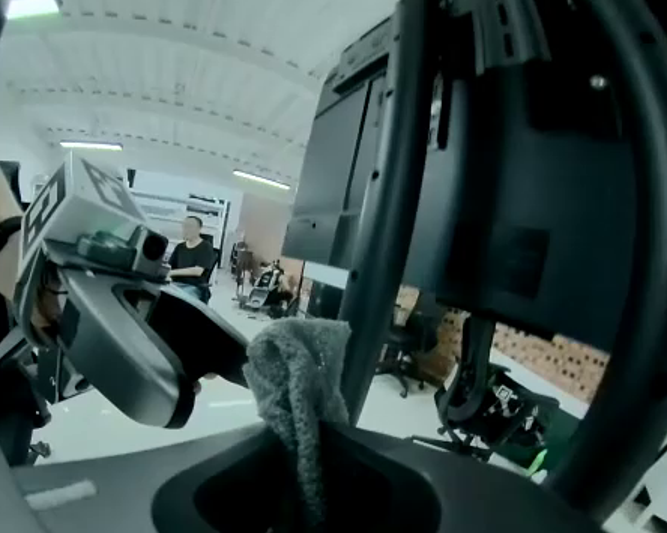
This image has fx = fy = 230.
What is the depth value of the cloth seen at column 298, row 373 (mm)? 91mm
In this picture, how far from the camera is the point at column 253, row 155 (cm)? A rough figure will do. 419cm
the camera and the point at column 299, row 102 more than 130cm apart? yes
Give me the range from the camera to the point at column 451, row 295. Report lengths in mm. 236mm
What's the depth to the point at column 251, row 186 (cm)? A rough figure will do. 478cm
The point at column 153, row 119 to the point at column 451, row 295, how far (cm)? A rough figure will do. 461cm
